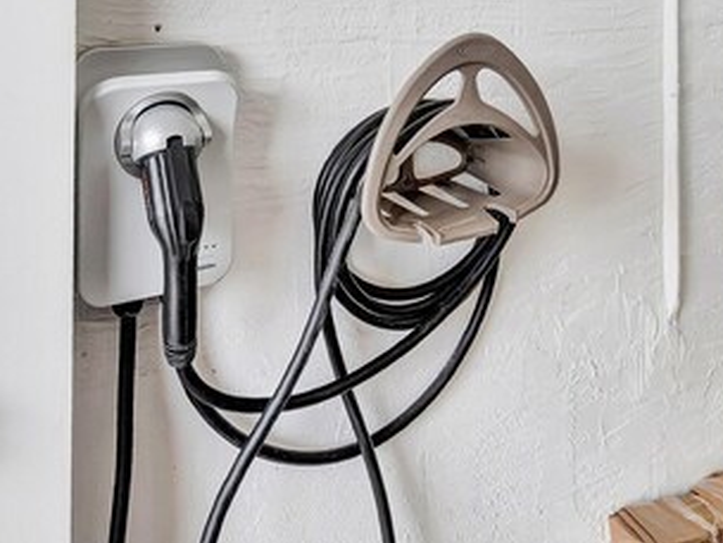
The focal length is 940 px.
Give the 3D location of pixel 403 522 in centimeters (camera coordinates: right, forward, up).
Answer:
(3, 88, -22)

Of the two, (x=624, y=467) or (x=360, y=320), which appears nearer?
(x=360, y=320)

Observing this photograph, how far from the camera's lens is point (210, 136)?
2.13 feet

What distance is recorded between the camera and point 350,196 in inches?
28.3

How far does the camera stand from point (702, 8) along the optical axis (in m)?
1.07

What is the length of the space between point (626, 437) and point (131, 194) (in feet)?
2.17

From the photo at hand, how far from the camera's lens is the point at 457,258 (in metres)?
0.86

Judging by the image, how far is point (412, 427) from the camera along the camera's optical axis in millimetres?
867

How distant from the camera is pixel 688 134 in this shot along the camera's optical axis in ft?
3.55

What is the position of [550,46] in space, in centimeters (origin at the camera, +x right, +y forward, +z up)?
(18, 91, 21)

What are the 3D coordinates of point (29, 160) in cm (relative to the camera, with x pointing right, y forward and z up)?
(-20, 53, 6)

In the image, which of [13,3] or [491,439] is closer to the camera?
[13,3]

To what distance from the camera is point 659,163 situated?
1052mm

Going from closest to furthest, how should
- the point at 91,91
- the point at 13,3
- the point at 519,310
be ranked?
the point at 13,3 < the point at 91,91 < the point at 519,310

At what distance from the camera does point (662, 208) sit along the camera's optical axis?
1065mm

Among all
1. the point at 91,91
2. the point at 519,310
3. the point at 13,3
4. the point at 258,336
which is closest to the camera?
the point at 13,3

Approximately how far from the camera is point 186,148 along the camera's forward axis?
0.61m

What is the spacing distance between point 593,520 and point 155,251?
62 centimetres

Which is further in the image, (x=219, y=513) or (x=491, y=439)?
(x=491, y=439)

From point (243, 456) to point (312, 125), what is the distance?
10.4 inches

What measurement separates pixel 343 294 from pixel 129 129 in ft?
0.75

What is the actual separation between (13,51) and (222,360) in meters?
0.30

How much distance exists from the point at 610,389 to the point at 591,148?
258 mm
